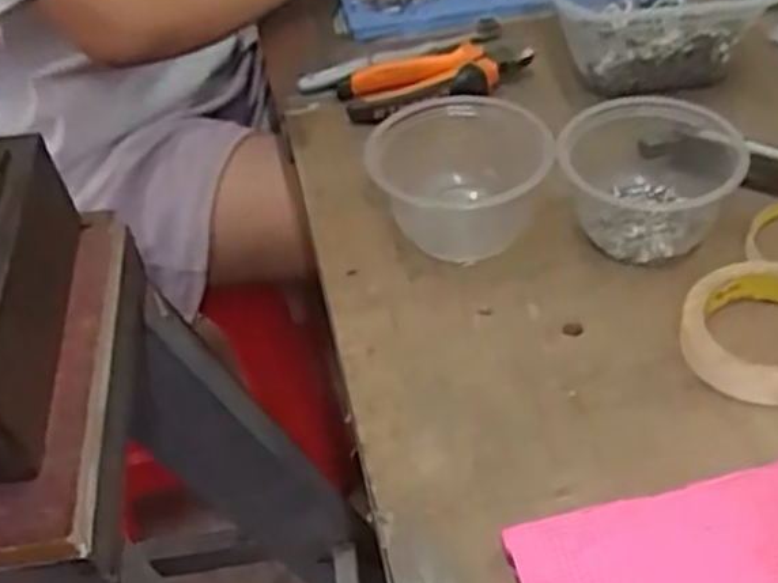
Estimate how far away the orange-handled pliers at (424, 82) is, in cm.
71.7
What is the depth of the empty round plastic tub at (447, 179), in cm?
61.2
